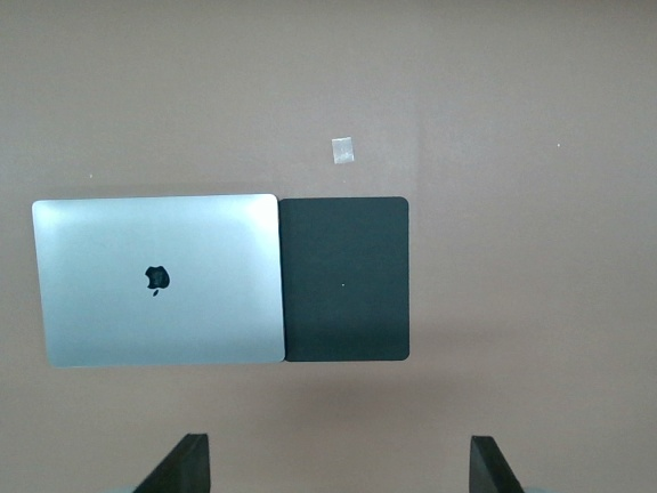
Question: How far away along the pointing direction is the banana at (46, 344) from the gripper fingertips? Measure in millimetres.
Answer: I can't find the banana in this picture.

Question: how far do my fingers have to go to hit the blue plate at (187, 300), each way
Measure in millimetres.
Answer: There isn't a blue plate in this view.

Question: What two moves in the plane at right angles to the fingers would put the TCP in line with the laptop at (157, 279)? Measure in millimetres.
Answer: Left by 244mm, then up by 30mm.

